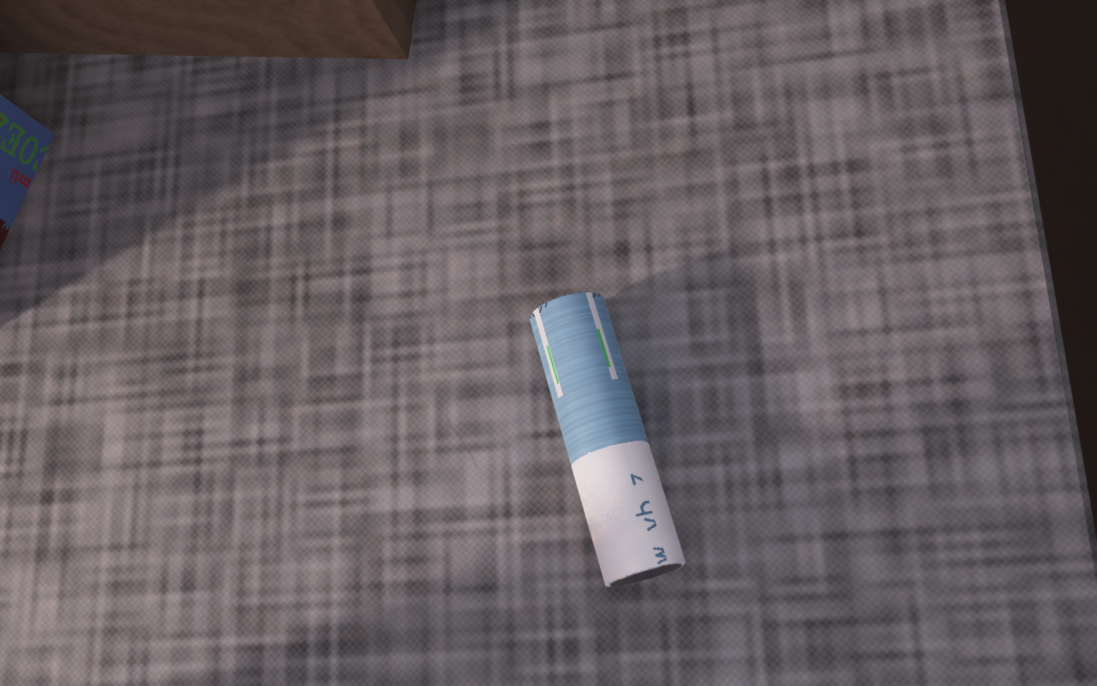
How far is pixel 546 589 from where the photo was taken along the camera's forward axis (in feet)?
0.867

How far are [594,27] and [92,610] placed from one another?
196 mm

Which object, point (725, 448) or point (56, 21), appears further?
point (56, 21)

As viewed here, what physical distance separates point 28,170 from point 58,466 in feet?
0.280

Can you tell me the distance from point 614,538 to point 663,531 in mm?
11

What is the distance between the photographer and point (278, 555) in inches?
10.99

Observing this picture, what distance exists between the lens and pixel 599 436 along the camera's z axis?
9.95 inches

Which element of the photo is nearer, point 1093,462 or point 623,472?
point 623,472

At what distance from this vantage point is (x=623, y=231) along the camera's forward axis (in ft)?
0.934

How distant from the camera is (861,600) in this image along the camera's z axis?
250 millimetres

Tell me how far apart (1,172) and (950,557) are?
0.261 metres

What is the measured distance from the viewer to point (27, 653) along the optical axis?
28.5 cm

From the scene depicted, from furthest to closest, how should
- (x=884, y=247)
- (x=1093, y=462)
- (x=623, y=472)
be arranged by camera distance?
1. (x=1093, y=462)
2. (x=884, y=247)
3. (x=623, y=472)

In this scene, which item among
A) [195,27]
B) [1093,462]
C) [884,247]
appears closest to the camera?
[884,247]

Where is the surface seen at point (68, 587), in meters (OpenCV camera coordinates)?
(-0.120, 0.061, 0.288)

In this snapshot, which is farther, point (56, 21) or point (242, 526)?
point (56, 21)

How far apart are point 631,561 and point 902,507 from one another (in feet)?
0.205

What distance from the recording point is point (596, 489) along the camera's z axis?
0.823 ft

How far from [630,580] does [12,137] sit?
204 millimetres

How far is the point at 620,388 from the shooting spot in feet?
0.847

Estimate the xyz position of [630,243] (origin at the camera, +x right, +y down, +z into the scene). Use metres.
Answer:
(0.020, -0.024, 0.284)

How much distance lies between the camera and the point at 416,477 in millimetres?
278

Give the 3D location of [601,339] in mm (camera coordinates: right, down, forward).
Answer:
(12, -1, 261)
